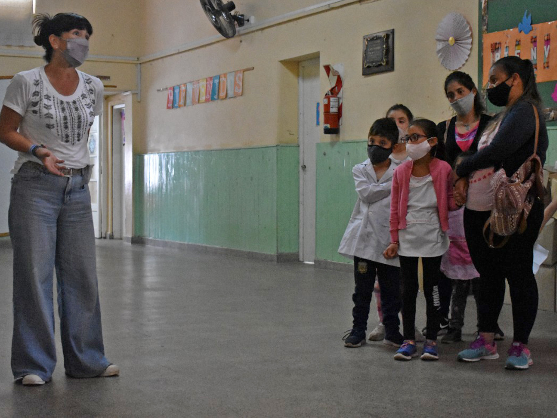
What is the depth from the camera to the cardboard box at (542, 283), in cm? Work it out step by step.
Edges: (505, 288), (555, 288)
True size parallel to the image plane ≈ 31.3 cm
Apparent size = 555 - 505 = 50 px
Focal length ≈ 780 px
Depth = focal length * true size / apparent size = 780 * 31.3 / 50 = 488.3 cm
